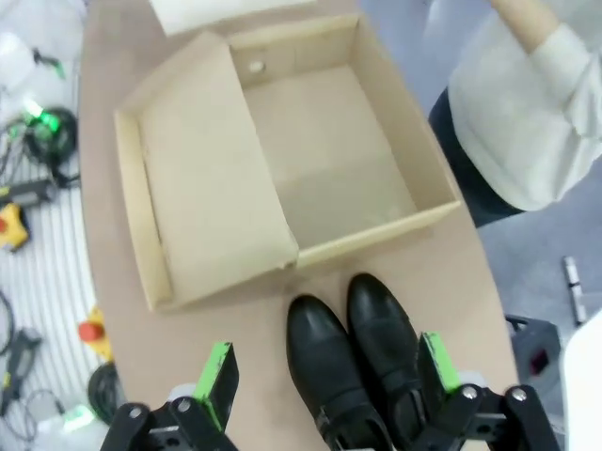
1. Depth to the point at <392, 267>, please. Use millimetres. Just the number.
484
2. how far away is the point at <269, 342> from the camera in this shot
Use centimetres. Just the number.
45.3
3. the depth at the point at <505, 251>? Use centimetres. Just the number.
142.2
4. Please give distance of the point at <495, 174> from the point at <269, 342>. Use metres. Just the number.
0.495
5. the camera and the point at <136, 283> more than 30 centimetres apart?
Yes.
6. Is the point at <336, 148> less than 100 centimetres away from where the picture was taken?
Yes.
